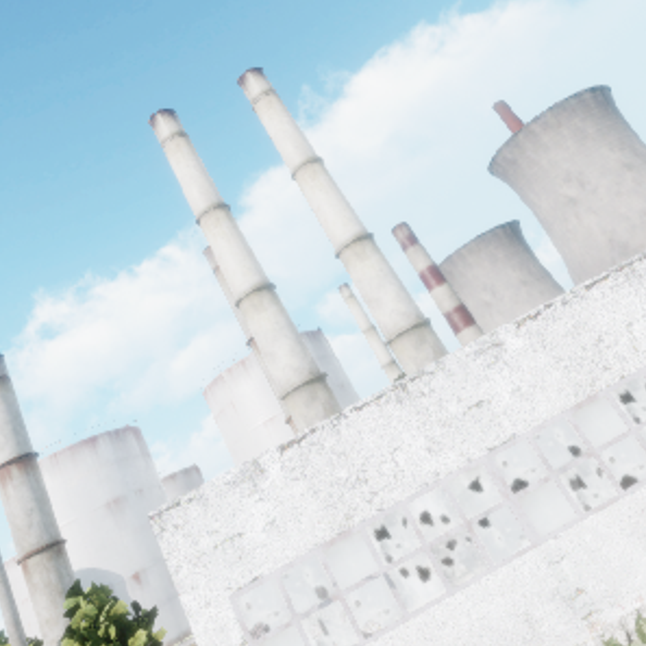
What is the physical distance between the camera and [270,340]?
4148 cm

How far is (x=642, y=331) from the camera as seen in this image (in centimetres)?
2243

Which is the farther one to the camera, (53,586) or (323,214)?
(53,586)

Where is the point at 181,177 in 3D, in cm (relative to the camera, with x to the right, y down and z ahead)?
(-944, -971, 4447)

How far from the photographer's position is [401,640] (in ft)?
66.2

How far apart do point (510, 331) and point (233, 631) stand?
1139cm

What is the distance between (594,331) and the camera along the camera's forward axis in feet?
73.5

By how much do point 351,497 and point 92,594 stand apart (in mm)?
28937

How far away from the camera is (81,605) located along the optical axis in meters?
43.1

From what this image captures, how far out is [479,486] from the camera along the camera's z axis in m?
39.2

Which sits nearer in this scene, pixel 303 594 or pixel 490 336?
pixel 490 336

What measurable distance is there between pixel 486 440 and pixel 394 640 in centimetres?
569

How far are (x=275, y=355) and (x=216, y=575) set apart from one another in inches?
851

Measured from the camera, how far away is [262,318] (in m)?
41.8

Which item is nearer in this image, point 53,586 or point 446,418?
point 446,418

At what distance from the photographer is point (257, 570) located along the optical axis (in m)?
20.4

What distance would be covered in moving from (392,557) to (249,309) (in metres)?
18.8

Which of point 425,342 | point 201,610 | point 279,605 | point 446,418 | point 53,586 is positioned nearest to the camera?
point 201,610

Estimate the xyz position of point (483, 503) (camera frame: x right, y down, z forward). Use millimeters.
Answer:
(7726, 8571, 38975)

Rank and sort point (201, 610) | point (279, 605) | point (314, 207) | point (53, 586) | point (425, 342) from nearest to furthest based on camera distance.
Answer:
point (201, 610) < point (279, 605) < point (425, 342) < point (314, 207) < point (53, 586)

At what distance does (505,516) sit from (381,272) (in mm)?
14040

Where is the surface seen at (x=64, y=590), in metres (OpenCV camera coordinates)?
(-30.22, 29.91, 83.93)

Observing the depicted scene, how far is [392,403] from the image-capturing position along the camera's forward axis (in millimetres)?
21653
